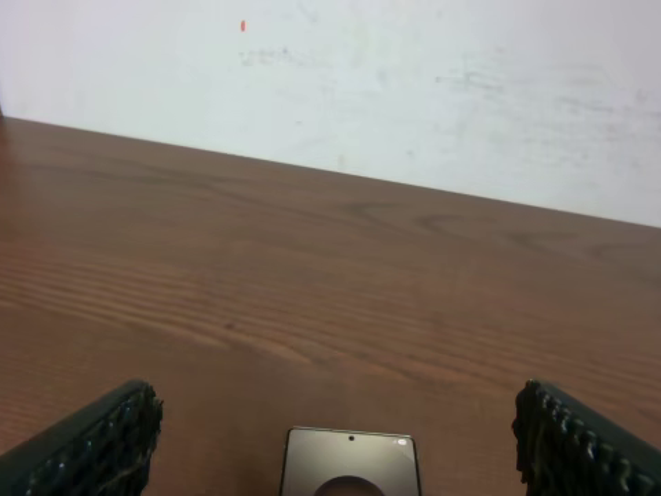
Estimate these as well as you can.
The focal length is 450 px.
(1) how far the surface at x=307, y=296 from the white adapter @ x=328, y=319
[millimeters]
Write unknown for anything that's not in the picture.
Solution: unknown
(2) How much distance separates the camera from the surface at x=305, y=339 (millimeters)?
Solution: 339 millimeters.
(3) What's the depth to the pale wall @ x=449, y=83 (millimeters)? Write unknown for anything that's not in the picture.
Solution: 537 millimeters.
